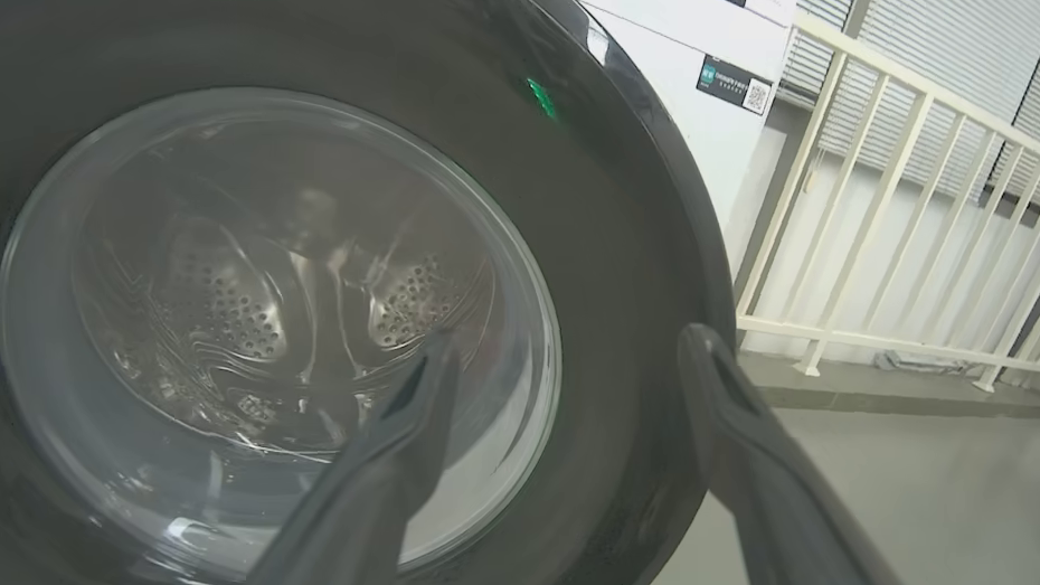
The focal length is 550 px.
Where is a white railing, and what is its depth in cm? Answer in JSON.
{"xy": [948, 313], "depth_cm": 223.2}
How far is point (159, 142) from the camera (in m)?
0.300
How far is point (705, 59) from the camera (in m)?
0.397
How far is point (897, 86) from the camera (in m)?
1.653
